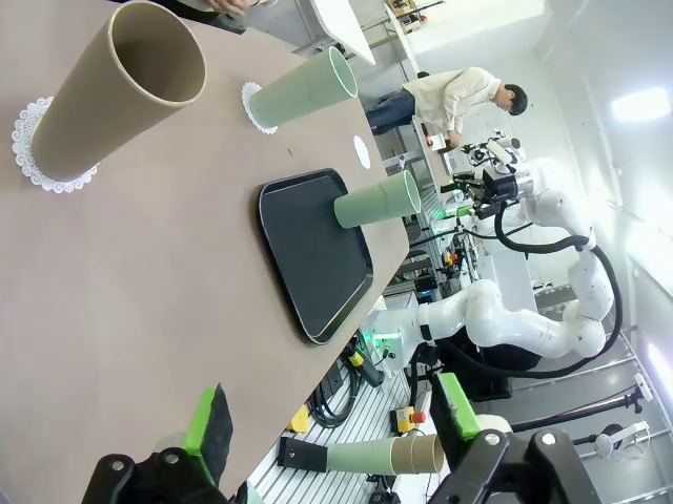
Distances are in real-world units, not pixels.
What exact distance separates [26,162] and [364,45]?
157.9 centimetres

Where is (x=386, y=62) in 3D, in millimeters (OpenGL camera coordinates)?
(543, 2111, -3729)

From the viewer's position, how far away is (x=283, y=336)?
51.2 cm

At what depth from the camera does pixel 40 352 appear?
0.23m

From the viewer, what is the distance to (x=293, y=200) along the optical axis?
622 millimetres

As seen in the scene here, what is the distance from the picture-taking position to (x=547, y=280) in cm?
441.2

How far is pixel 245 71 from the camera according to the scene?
58.3 centimetres

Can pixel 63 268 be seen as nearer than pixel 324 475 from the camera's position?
Yes

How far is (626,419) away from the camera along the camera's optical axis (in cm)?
263.4

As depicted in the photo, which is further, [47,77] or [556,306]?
[556,306]

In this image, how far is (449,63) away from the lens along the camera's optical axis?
4.00m

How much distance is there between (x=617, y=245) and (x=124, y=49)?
485.0cm

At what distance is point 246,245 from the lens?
1.608 ft

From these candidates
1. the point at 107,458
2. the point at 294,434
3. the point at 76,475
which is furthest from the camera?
the point at 294,434

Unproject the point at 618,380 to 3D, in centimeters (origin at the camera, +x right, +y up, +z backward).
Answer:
(293.6, -127.9, -303.5)

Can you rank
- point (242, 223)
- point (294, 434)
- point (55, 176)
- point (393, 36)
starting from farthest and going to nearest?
1. point (393, 36)
2. point (294, 434)
3. point (242, 223)
4. point (55, 176)

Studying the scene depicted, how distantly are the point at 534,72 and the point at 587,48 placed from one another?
1145mm

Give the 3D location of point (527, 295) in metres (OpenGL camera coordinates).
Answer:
(1.301, -0.258, -2.367)

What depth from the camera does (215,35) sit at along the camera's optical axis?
0.52m

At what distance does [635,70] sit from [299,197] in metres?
3.51

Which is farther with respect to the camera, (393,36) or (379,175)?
(393,36)

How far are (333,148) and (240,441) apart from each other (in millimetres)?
647

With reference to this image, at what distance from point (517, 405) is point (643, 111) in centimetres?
321.3
